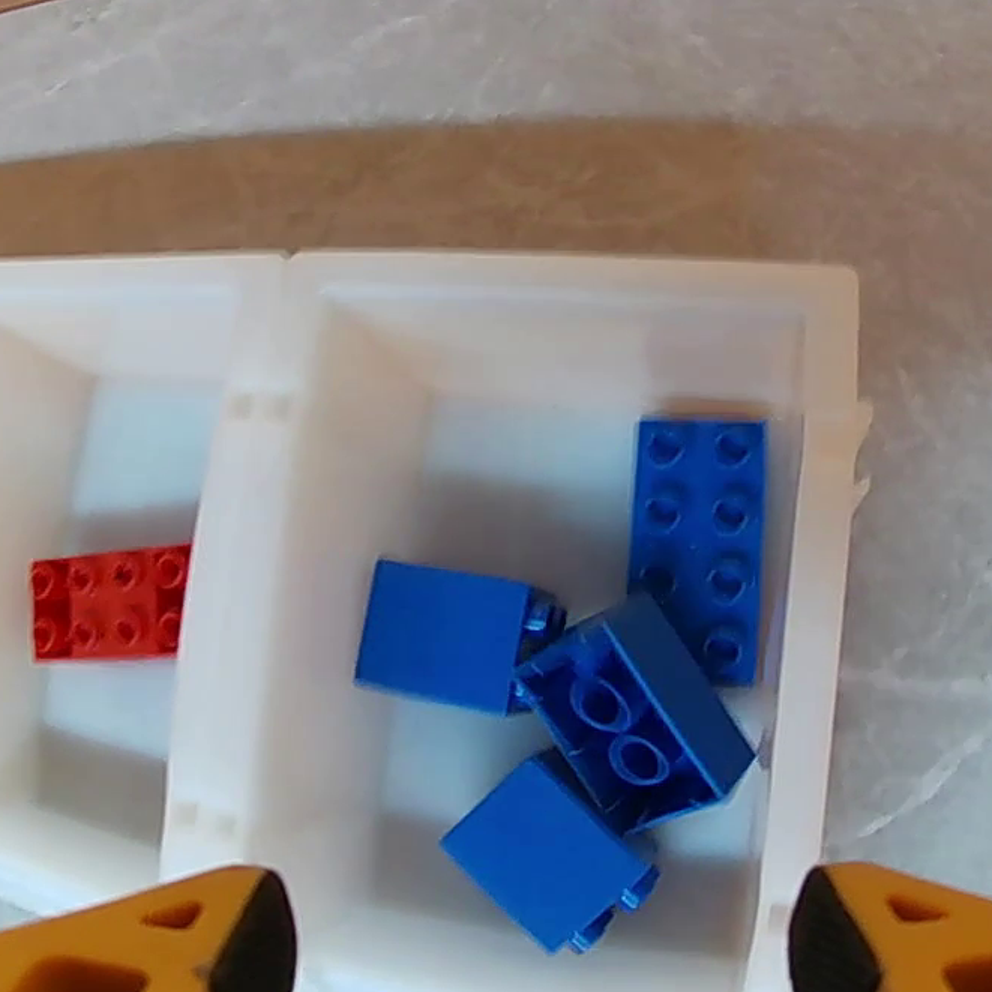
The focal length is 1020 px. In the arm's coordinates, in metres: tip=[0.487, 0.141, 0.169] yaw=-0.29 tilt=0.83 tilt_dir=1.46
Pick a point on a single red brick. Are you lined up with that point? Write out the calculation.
Single red brick: pixel (111, 601)
Spot straight below the gripper: (644, 794)
Error right in the picture ~ -0.149 m
Error up in the picture ~ 0.048 m
Picture right, in the arm's axes = (cos(yaw), sin(yaw)) = (cos(-0.29), sin(-0.29)) = (0.958, -0.286)
Picture up, in the arm's axes = (-sin(yaw), cos(yaw)) = (0.286, 0.958)
Move = error right * picture right + error up * picture up = -0.149 * (0.958, -0.286) + 0.048 * (0.286, 0.958) = (-0.129, 0.089) m
Target = tip + move = (0.487, 0.141) + (-0.129, 0.089) = (0.358, 0.230) m
Length of the move = sqrt((-0.129)**2 + 0.089**2) = 0.157 m
Lined up (within 0.02 m)? 0.157 >= 0.02, so no
